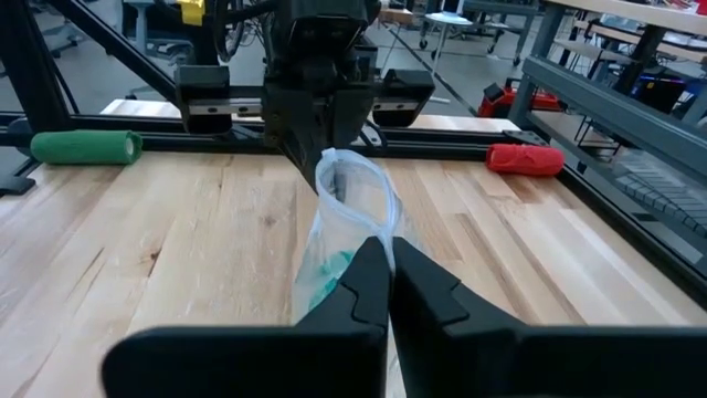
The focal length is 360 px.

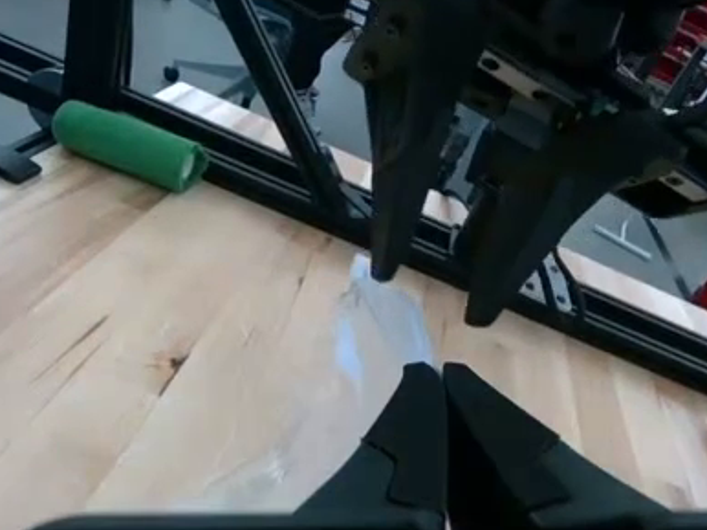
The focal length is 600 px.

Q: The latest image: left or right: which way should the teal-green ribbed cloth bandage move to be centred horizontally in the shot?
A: Right.
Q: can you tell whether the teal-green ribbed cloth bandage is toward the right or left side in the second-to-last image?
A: Left.
